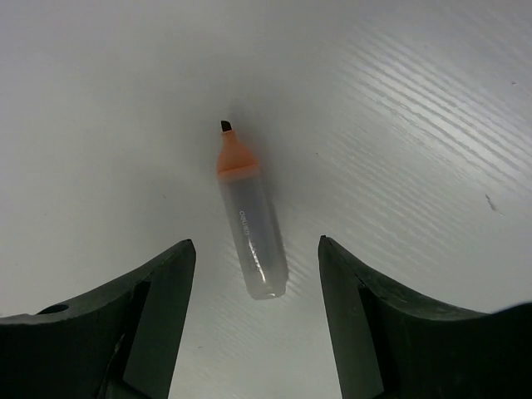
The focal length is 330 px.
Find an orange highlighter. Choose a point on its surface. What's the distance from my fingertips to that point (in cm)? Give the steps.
Where the fingertips would meet: at (256, 244), depth: about 14.9 cm
Orange highlighter: at (248, 207), depth: about 18.9 cm
Forward = object depth - fingertip depth = 18.9 - 14.9 = 4.0 cm
Right of the fingertips: about -0.6 cm
Down from the fingertips: about -1.6 cm
Distance = sqrt(forward^2 + right^2 + down^2) = sqrt(4.0^2 + (-0.6)^2 + (-1.6)^2) = 4.3 cm
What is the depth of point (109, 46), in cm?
18.2
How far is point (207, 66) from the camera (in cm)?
17.7
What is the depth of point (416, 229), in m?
0.182
